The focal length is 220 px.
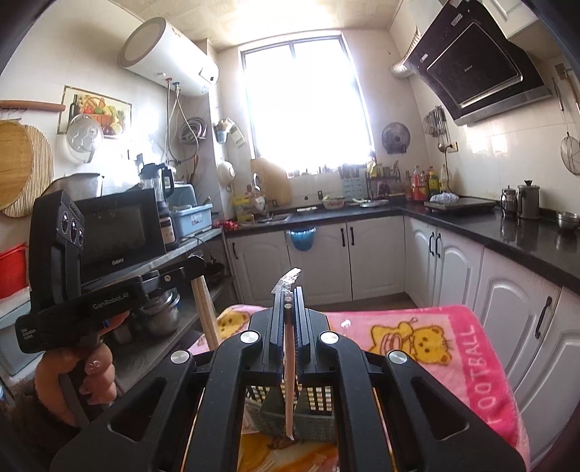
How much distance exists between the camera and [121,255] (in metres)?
0.586

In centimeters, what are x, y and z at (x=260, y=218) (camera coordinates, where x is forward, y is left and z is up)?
(177.5, 22.0, 16.6)

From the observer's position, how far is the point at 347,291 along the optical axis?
1535 millimetres

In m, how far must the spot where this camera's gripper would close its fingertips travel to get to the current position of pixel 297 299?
0.022

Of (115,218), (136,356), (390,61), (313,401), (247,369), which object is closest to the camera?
(247,369)

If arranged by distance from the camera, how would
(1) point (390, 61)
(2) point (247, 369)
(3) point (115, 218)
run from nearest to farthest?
(2) point (247, 369) → (3) point (115, 218) → (1) point (390, 61)

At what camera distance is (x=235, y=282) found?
157.9cm

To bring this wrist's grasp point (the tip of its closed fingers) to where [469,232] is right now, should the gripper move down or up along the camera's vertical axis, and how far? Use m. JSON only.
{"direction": "up", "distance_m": 0.060}

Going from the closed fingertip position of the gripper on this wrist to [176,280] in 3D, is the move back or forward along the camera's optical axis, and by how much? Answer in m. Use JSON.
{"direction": "forward", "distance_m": 0.028}

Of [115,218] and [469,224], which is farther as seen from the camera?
[469,224]

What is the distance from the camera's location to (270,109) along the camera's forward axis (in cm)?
191.9

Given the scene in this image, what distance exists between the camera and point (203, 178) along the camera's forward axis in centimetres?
171.3

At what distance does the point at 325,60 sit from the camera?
1.749m

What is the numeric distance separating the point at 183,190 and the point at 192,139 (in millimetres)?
478

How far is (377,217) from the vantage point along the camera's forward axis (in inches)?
54.39

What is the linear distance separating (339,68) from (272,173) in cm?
134.6

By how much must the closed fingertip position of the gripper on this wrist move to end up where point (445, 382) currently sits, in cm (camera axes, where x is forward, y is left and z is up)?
(15.2, -30.5, -24.2)

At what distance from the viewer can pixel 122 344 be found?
28.38 inches

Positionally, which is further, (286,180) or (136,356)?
(286,180)

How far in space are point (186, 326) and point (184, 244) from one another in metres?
0.417

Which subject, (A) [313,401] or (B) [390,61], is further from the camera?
(B) [390,61]

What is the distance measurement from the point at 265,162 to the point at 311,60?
1.279 m

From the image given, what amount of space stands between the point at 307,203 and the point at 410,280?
1095 mm

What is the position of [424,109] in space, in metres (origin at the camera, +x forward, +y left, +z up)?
(1.498, -1.249, 1.182)

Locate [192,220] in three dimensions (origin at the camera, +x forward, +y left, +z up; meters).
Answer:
(1.245, 0.572, 0.106)

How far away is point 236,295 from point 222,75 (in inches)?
85.03

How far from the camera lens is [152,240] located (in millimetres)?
691
